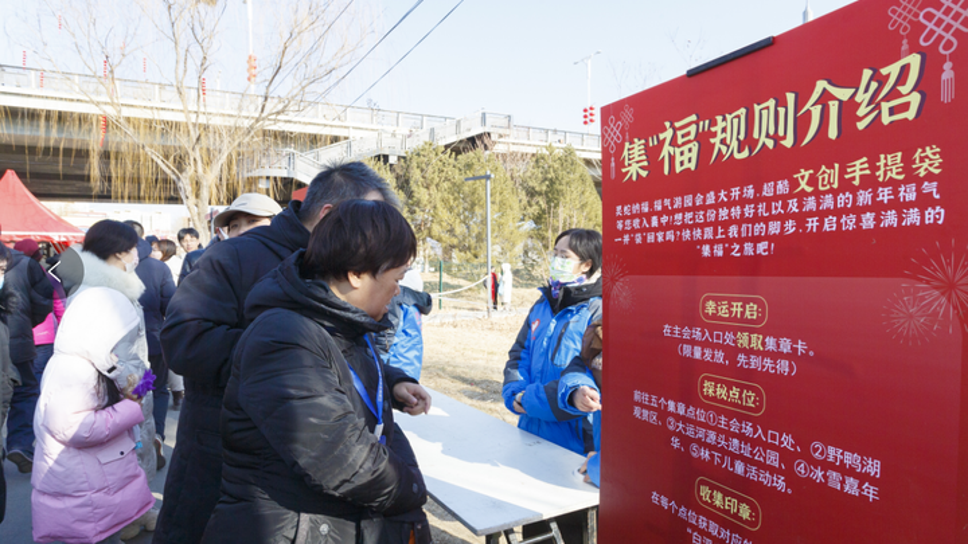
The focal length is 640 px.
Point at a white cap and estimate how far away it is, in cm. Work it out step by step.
Location: (249, 207)
Edge pixels: (215, 216), (276, 202)
Span in pixels = sqrt((276 - 215)^2 + (216 - 202)^2) = 63 px
Actual span: about 25.0 cm
Depth = focal length * actual span / span in pixels = 640 * 25.0 / 63 = 254.0 cm
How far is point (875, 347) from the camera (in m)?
1.295
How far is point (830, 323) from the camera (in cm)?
135.7
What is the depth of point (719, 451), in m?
1.560
